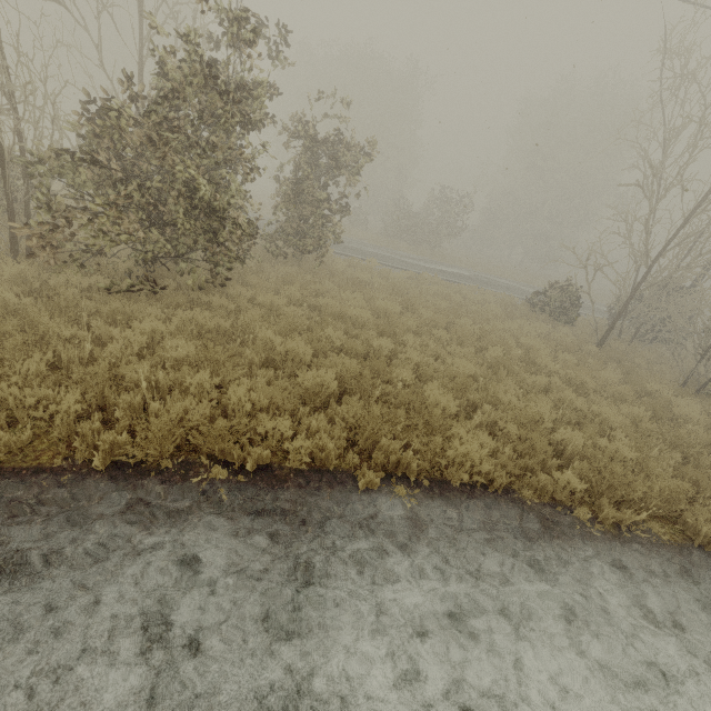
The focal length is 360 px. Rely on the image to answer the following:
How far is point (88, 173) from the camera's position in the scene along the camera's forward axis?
6539 millimetres

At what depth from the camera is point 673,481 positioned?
17.5ft

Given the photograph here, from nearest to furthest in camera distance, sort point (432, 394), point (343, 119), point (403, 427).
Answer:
point (403, 427)
point (432, 394)
point (343, 119)

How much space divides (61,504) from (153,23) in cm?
680

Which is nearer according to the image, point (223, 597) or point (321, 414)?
point (223, 597)

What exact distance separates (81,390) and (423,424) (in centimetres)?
449

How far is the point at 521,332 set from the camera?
466 inches

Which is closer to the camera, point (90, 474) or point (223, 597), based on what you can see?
point (223, 597)

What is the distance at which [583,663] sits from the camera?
11.3ft

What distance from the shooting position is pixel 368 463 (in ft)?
15.8

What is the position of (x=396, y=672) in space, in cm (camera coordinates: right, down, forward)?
(34, 267, 299)

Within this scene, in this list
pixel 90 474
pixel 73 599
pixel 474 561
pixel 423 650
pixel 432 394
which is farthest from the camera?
pixel 432 394

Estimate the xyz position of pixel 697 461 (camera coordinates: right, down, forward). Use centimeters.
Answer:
(661, 205, 688)

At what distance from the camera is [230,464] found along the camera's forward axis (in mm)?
4316

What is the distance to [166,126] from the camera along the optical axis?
6.35 meters

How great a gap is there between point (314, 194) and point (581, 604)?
37.6 ft

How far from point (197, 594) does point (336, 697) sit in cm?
139

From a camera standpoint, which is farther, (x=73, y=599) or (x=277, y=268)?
(x=277, y=268)

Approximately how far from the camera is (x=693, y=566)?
190 inches

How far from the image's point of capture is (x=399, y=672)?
3.00 m

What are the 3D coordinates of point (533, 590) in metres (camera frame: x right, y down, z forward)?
(1.99, 2.62, 3.97)
